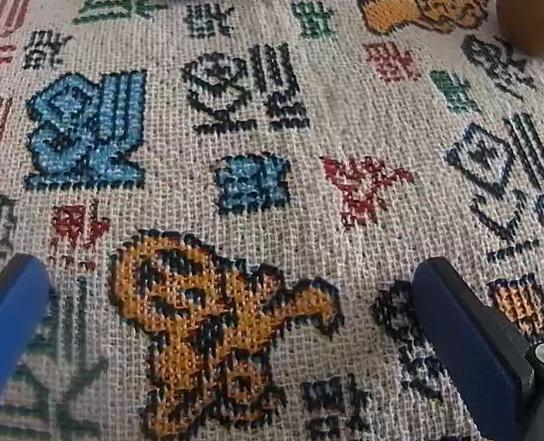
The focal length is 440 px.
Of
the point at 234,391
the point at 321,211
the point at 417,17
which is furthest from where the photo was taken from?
the point at 417,17

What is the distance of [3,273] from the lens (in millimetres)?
93

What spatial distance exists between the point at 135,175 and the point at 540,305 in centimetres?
13.4

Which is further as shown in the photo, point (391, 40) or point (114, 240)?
point (391, 40)

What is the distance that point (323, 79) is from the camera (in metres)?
0.15

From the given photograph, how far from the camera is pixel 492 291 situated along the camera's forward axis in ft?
0.40

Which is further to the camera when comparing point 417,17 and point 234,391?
point 417,17

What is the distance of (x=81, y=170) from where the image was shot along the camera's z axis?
0.13 metres

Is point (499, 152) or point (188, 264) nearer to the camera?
point (188, 264)

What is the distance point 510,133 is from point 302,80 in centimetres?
8.4

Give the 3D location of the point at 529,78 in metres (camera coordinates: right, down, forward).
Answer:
(0.118, -0.057, 0.164)

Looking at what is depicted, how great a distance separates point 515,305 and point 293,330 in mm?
69

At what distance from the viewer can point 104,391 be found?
0.10 metres

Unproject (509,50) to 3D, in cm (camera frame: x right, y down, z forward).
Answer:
(11.4, -7.3, 17.2)

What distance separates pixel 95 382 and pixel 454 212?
0.376ft

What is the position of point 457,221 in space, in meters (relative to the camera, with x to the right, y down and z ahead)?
(0.058, 0.002, 0.130)

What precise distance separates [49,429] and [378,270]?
9.9cm

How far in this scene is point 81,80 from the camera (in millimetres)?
143

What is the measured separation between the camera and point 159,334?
0.357 feet

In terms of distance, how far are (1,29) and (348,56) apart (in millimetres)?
152

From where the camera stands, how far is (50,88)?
14.0 centimetres

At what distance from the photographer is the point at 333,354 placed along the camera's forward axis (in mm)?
109

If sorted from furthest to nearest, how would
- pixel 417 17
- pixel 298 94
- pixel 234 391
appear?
pixel 417 17, pixel 298 94, pixel 234 391
